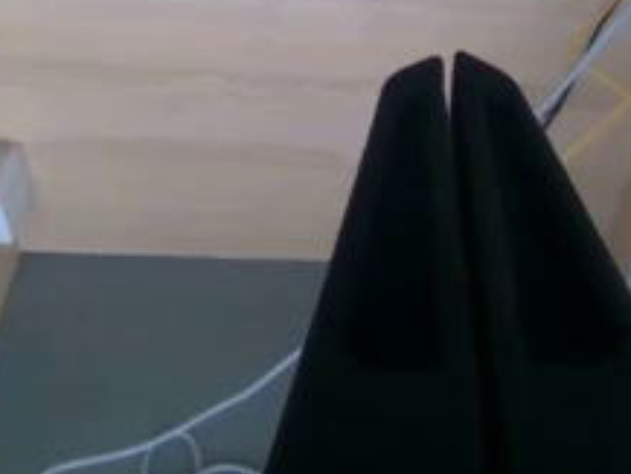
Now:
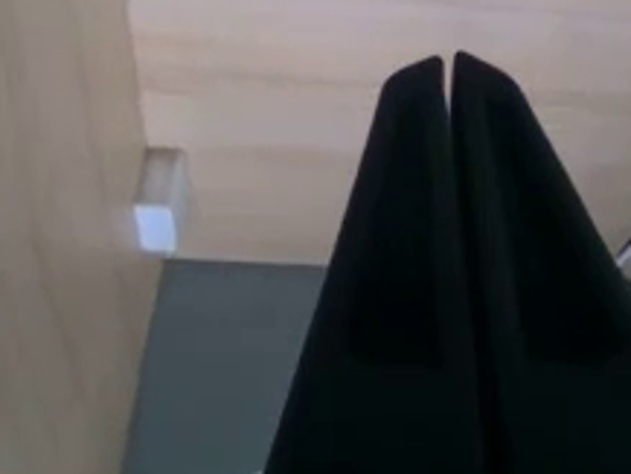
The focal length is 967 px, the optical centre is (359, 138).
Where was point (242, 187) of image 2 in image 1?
[85, 177]
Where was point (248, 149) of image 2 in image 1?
[84, 139]
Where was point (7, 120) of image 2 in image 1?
out of view
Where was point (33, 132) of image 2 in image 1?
out of view
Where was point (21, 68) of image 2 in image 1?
out of view
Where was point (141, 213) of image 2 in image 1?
out of view
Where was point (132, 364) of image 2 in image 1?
out of view
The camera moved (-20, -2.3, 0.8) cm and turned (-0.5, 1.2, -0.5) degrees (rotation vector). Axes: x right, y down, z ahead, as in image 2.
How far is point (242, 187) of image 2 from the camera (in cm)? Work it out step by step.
Match in image 1: (85, 177)
Lens distortion: small
Corrected for the turn = (85, 177) rotated by (0.5, -1.2, 0.5) degrees = (63, 166)
Parallax in x = 63 − 242 = -179 px
Pixels from centre = 63 − 359 = -296 px
Depth = (focal length × move right − pixels from centre × move ahead) / parallax = (967 × (-20) − (-296) × 0.8) / (-179) = (-19340 − (-236.8)) / (-179) = -19103.2 / (-179) = 106.7 cm
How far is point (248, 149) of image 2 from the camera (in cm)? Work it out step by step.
Match in image 1: (84, 139)
Lens distortion: small
Corrected for the turn = (84, 139) rotated by (0.5, -1.2, 0.5) degrees = (62, 128)
Parallax in x = 62 − 248 = -186 px
Pixels from centre = 62 − 359 = -297 px
Depth = (focal length × move right − pixels from centre × move ahead) / parallax = (967 × (-20) − (-297) × 0.8) / (-186) = (-19340 − (-237.6)) / (-186) = -19102.4 / (-186) = 102.7 cm
